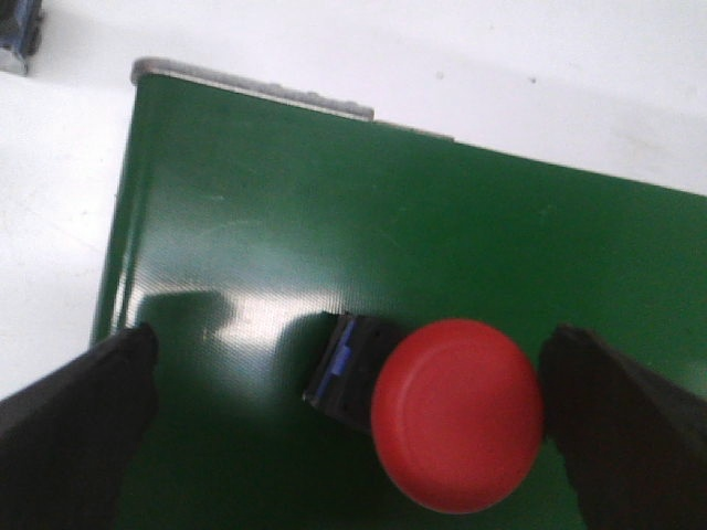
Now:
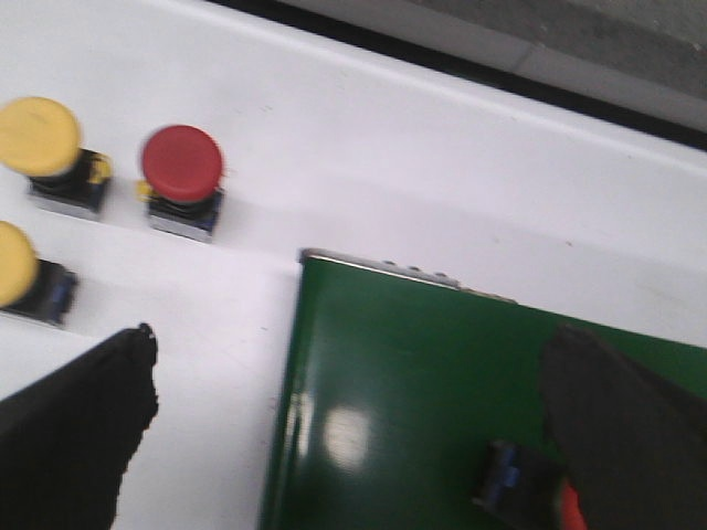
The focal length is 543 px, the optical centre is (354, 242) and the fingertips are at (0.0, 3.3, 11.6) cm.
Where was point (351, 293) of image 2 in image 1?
[208, 124]
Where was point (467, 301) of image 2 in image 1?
[380, 136]
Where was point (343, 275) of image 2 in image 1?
[196, 98]
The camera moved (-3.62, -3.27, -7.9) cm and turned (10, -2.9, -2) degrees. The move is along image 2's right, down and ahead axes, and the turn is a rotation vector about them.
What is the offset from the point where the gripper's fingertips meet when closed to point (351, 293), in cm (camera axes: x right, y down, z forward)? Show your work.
Match in image 1: (208, 124)
Lens distortion: small
Without the rotation = (208, 124) rotated by (-10, 2.9, 2) degrees = (243, 217)
Parallax in x = 243 - 351 = -108 px
Pixels from centre = 243 - 354 = -111 px
Depth = (focal length * move right - pixels from centre * move ahead) / parallax = (543 * (-3.62) - (-111) * (-7.9)) / (-108) = (-1965.66 - 876.9) / (-108) = -2842.56 / (-108) = 26.3 cm
Right of the camera = (x - centre x) * depth / focal length = (351 - 354) * 26.3 / 543 = -0.1 cm
Down from the camera = (y - centre y) * depth / focal length = (293 - 242) * 26.3 / 543 = 2.5 cm
Offset = (right, down, depth) - fingertips = (-0.1, 2.5, 26.3) - (0.0, 3.3, 11.6) = (-0.1, -0.8, 14.7) cm
Would the fingertips close on that exact spot? no
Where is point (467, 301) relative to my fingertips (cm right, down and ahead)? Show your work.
Match in image 1: (380, 136)
Lens distortion: small
Without the rotation = (380, 136) rotated by (-10, 2.9, 2) degrees = (409, 233)
Parallax in y = 233 - 301 = -68 px
Pixels from centre = 233 - 242 = -9 px
Depth = (focal length * move down - pixels from centre * move ahead) / parallax = (543 * (-3.27) - (-9) * (-7.9)) / (-68) = (-1775.61 - 71.1) / (-68) = -1846.71 / (-68) = 27.2 cm
Right of the camera = (x - centre x) * depth / focal length = (467 - 354) * 27.2 / 543 = 5.7 cm
Down from the camera = (y - centre y) * depth / focal length = (301 - 242) * 27.2 / 543 = 3.0 cm
Offset = (right, down, depth) - fingertips = (5.7, 3.0, 27.2) - (0.0, 3.3, 11.6) = (5.7, -0.3, 15.6) cm
Would the fingertips close on that exact spot? no
